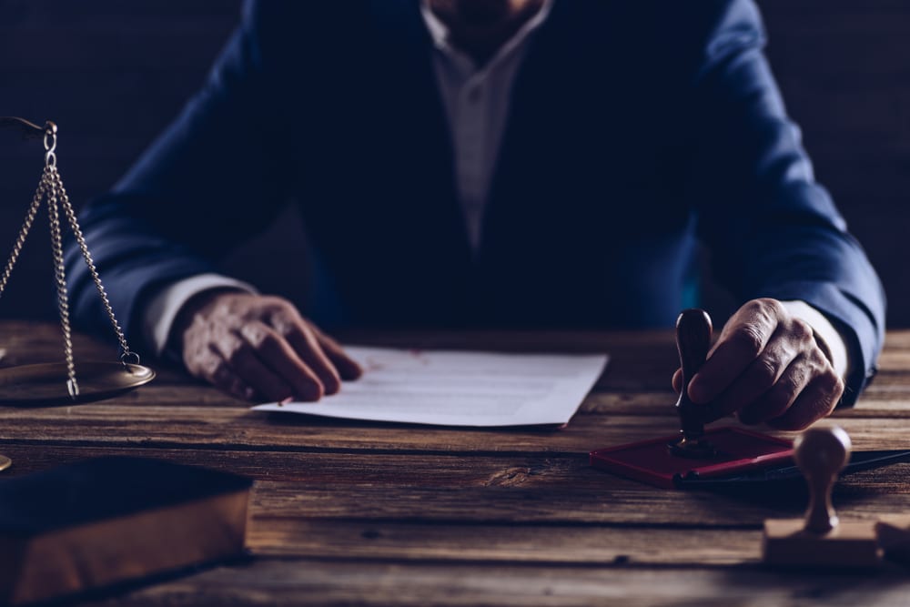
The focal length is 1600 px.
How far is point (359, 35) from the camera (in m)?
1.583
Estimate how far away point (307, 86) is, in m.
1.608
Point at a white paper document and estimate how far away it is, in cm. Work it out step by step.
Pixel: (458, 388)
Opposite edges: (253, 407), (600, 374)
Apparent span = sqrt((600 - 253)**2 + (407 - 374)**2) = 349 px
Actual span ~ 24.4 cm
Distance from the camera = focal length * actual span / apparent span = 1600 * 24.4 / 349 = 111.9 cm
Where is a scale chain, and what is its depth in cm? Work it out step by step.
Pixel: (61, 286)
Opposite edges: (48, 166), (74, 397)
Apparent span = sqrt((74 - 48)**2 + (397 - 166)**2) = 232 px
Actual span ~ 13.6 cm
Distance from the camera = focal length * actual span / apparent span = 1600 * 13.6 / 232 = 93.8 cm
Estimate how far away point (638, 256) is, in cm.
161.5
